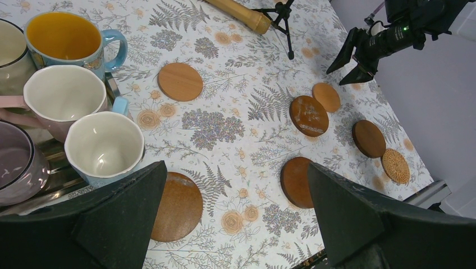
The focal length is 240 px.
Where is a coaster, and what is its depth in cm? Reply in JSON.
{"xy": [181, 207], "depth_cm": 39.1}
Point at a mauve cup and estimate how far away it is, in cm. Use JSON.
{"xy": [18, 153], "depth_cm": 33.7}
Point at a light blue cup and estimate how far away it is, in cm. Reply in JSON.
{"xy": [104, 149], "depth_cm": 32.5}
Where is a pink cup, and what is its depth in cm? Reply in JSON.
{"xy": [63, 96], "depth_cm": 33.1}
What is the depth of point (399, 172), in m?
0.65
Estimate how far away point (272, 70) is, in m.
0.61
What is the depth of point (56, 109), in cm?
33.4
